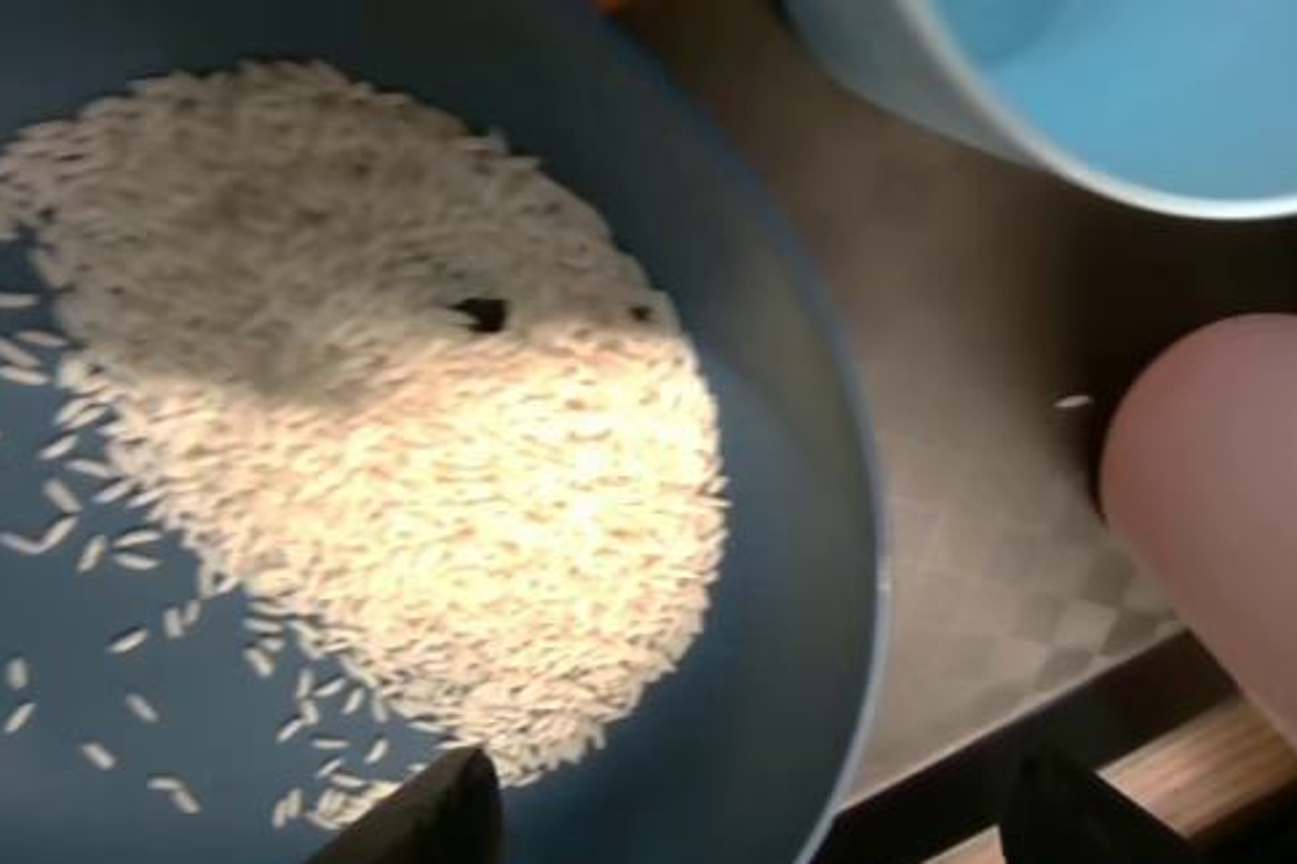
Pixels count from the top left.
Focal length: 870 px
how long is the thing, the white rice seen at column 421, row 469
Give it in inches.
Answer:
Roughly 5.2 in
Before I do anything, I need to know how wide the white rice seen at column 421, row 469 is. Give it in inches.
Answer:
Roughly 3.7 in
